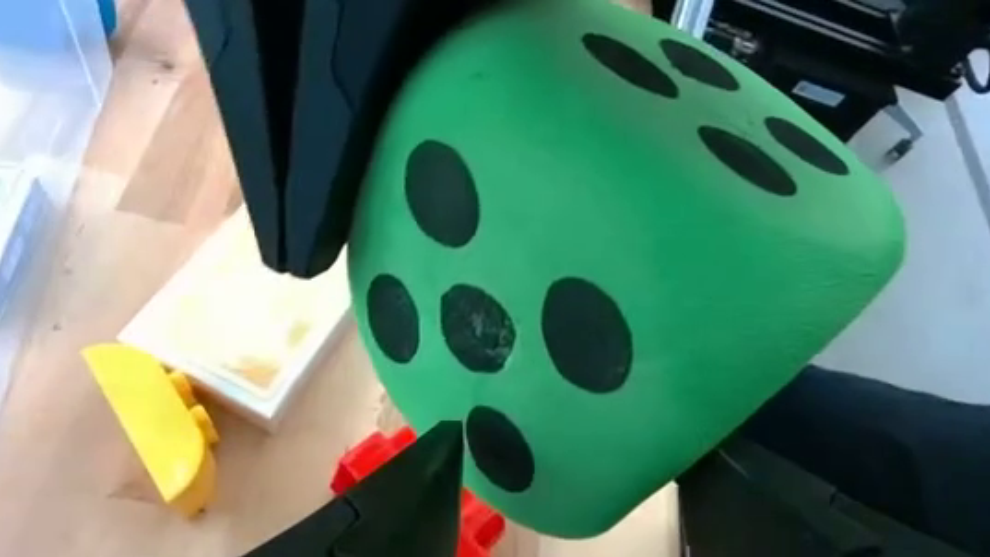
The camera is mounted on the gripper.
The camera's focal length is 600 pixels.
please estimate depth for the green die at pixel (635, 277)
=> That's 7.1 cm.
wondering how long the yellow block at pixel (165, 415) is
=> I'd say 6.7 cm.
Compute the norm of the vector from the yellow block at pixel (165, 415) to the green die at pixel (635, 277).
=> Around 19.3 cm, point to point.
